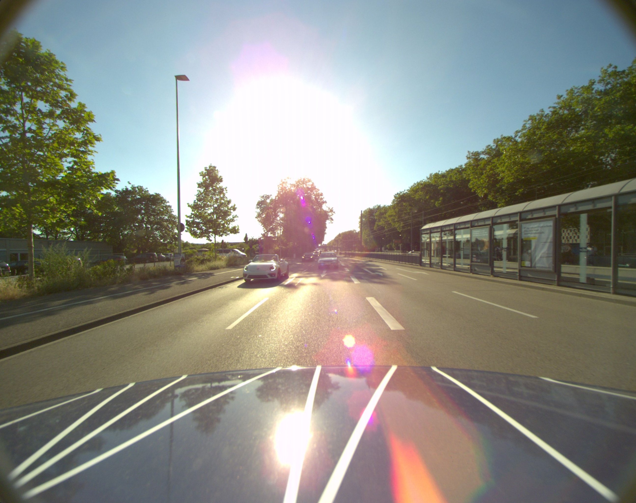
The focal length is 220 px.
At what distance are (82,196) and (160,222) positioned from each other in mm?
43409

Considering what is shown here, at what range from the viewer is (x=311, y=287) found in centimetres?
1004

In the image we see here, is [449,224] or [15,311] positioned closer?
[15,311]

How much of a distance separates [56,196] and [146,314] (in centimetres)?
568

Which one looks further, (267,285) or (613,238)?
(267,285)

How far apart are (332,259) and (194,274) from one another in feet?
35.2

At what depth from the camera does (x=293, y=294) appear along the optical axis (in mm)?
8558

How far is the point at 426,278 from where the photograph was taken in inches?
478

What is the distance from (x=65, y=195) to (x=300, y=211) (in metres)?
36.7

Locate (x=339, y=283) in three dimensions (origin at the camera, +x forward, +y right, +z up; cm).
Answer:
(1114, 101, -148)

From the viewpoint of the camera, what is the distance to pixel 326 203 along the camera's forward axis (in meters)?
53.0

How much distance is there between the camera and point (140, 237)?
42689 mm

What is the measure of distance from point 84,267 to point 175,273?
3969 mm

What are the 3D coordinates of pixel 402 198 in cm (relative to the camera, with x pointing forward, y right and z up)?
(5315, 1976, 1310)

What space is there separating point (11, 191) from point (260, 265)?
8.05 metres

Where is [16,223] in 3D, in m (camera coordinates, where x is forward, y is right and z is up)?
(7.12, -9.64, 0.98)

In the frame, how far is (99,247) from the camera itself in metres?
40.7

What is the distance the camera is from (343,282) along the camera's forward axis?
1154cm

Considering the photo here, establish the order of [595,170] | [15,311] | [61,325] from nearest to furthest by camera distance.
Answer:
1. [61,325]
2. [15,311]
3. [595,170]

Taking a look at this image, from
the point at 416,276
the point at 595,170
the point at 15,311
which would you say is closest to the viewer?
the point at 15,311

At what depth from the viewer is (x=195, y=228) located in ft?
61.2

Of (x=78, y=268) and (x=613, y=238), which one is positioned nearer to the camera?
(x=613, y=238)

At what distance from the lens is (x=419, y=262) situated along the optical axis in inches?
681
